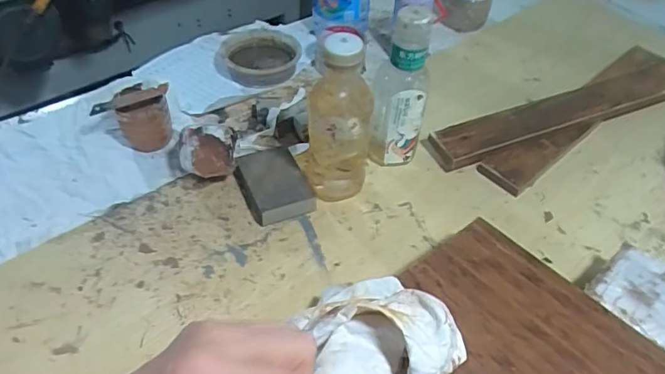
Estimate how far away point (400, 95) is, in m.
0.576
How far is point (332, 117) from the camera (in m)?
0.522
